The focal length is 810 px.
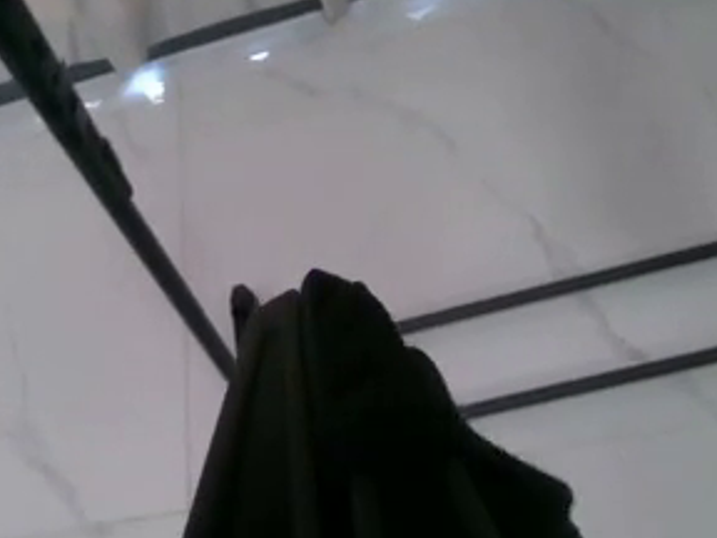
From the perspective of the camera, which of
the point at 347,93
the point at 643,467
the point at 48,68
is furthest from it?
the point at 347,93

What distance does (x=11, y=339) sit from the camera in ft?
4.011

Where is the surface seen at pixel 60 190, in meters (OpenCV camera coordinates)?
(-0.527, -0.141, 1.391)

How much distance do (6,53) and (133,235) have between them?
0.691 feet

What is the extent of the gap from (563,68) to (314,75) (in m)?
0.404

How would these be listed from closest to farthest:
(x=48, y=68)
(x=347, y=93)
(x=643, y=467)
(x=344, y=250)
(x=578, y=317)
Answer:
(x=48, y=68) → (x=643, y=467) → (x=578, y=317) → (x=344, y=250) → (x=347, y=93)

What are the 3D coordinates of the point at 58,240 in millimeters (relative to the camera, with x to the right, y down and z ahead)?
(-508, -50, 1324)

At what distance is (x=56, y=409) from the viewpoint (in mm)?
1137

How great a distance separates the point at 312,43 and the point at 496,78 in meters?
0.341

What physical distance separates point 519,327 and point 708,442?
25.5cm

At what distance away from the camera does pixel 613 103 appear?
50.27 inches

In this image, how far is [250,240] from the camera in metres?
1.254

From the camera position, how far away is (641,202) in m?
1.171

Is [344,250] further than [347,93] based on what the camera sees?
No

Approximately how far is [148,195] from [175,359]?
13.11 inches

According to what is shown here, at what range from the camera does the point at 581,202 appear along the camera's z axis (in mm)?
1189

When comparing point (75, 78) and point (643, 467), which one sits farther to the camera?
point (75, 78)

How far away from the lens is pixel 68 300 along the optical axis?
124.9 centimetres

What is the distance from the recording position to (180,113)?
4.750ft

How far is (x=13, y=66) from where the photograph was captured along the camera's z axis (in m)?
0.583

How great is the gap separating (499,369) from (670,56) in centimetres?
58.3

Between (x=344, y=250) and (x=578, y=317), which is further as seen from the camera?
(x=344, y=250)

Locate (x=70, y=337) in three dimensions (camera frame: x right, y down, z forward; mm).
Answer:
(-447, 105, 1208)
